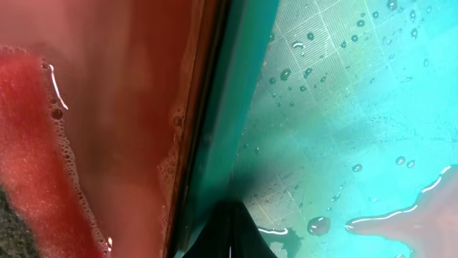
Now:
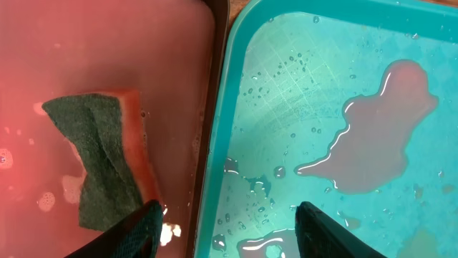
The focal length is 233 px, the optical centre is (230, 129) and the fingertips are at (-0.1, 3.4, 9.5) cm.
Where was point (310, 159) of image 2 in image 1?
[381, 210]
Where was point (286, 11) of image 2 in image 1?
out of view
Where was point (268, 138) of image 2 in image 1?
[308, 169]
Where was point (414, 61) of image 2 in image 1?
out of view
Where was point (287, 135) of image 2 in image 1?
[346, 167]
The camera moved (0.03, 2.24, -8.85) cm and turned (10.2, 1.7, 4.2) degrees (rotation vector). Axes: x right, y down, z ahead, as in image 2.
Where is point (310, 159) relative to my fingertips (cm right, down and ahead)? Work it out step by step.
In image 1: (381, 210)
Lens distortion: small
Without the rotation = (381, 210) rotated by (-10.2, -1.7, -4.2) degrees = (390, 246)
Shift in y = 246 - 159 = 87 px
Pixels from centre = 246 - 129 = 117 px
Depth = (focal length × move down - pixels from centre × move ahead) / shift = (233 × 2.24 - 117 × (-8.85)) / 87 = (521.92 - (-1035.45)) / 87 = 1557.37 / 87 = 17.9 cm
Right of the camera = (x - centre x) × depth / focal length = (310 - 230) × 17.9 / 233 = 6.1 cm
Down from the camera = (y - centre y) × depth / focal length = (159 - 129) × 17.9 / 233 = 2.3 cm
From the fingertips = (right, down, depth) - fingertips = (6.1, 2.3, 17.9) - (-0.1, 3.4, 9.5) = (6.2, -1.1, 8.4) cm
Would closing now pinch that exact spot? no
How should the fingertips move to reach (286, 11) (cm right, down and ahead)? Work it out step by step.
In image 1: out of view, so can't triangulate
Depth by eye ≈ 15.8 cm
Right of the camera = (x - centre x) × depth / focal length = (286 - 230) × 15.8 / 233 = 3.8 cm
Down from the camera = (y - centre y) × depth / focal length = (11 - 129) × 15.8 / 233 = -8.0 cm
From the fingertips = (right, down, depth) - fingertips = (3.8, -8.0, 15.8) - (-0.1, 3.4, 9.5) = (3.9, -11.4, 6.3) cm
Would closing now pinch that exact spot? no
